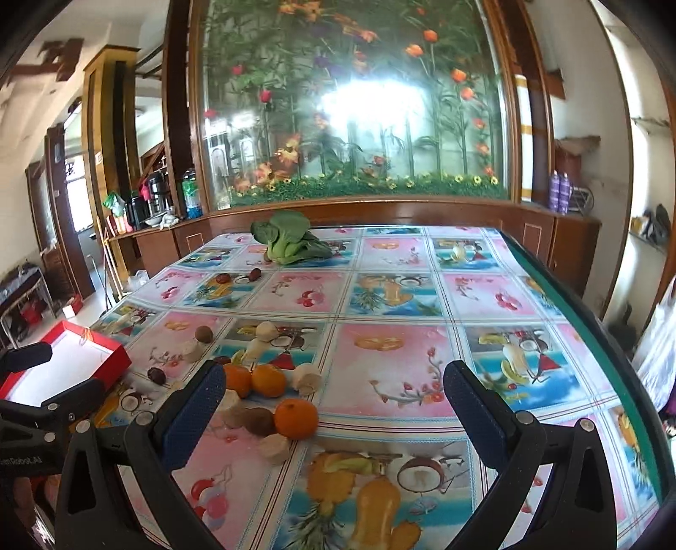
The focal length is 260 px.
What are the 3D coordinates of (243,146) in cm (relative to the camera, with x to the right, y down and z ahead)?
(-52.3, -80.0, 127.3)

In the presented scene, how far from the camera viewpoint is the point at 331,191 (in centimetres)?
131.7

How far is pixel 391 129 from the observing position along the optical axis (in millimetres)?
1145

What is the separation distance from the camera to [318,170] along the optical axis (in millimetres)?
1307

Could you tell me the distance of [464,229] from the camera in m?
0.540

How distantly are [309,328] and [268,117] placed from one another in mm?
1351

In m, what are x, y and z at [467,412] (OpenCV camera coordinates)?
(0.051, 0.048, 0.082)

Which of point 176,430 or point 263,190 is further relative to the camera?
point 263,190

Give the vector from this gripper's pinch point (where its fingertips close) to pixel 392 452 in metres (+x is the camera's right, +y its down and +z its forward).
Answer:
(0.041, 0.085, 0.031)

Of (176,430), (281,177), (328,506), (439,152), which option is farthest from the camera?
(281,177)

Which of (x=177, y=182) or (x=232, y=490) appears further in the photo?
(x=177, y=182)

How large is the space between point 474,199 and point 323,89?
3.182 ft

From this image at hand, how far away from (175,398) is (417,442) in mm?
169

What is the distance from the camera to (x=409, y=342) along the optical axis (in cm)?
27.0

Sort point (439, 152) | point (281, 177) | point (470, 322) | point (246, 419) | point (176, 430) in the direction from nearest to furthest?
1. point (176, 430)
2. point (246, 419)
3. point (470, 322)
4. point (439, 152)
5. point (281, 177)

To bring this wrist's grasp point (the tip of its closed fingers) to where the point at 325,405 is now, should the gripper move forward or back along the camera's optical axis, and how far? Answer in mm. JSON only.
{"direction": "forward", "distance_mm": 79}

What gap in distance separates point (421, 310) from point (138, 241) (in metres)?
1.846

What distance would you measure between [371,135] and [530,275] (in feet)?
3.649

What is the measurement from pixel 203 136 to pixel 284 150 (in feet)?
1.831

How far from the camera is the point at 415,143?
3.809 feet

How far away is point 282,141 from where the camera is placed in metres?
1.234

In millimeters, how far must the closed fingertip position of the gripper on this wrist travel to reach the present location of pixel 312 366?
101

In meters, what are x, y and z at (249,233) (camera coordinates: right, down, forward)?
(-0.248, -0.152, 0.716)

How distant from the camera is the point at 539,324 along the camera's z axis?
0.259m

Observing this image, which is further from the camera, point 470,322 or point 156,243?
point 156,243

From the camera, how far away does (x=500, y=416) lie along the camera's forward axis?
6.4cm

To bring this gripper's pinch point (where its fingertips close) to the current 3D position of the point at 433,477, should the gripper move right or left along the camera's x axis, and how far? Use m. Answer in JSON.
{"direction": "right", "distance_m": 0.067}
